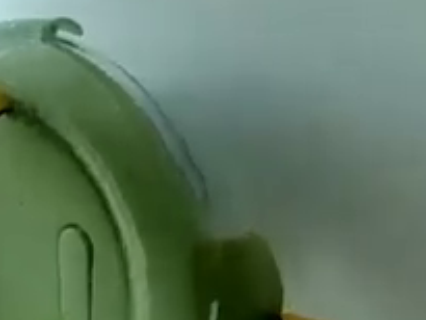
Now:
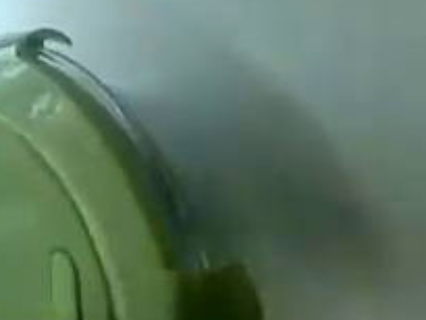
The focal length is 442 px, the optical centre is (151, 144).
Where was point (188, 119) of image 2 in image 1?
[203, 113]
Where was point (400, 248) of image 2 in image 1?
[401, 231]
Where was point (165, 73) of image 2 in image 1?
[180, 69]
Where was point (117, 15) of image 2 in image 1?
[130, 9]
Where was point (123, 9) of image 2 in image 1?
[137, 4]
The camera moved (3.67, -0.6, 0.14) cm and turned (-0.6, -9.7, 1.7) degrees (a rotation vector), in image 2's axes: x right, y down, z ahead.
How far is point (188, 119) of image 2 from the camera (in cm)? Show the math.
Same point in image 1: (203, 113)
Lens distortion: small
Without the rotation = (203, 113) rotated by (0.6, 9.7, -1.7) degrees = (280, 104)
Shift in x = 280 - 188 = 92 px
Pixels from centre = 280 - 151 = 129 px
Depth = (focal length * move right - pixels from centre * move ahead) / shift = (442 * 3.67 - 129 * 0.14) / 92 = (1622.14 - 18.06) / 92 = 1604.08 / 92 = 17.4 cm
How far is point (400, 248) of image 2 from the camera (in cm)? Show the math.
Same point in image 1: (401, 231)
Lens distortion: too large to triangulate
Depth by eye ~ 12.7 cm
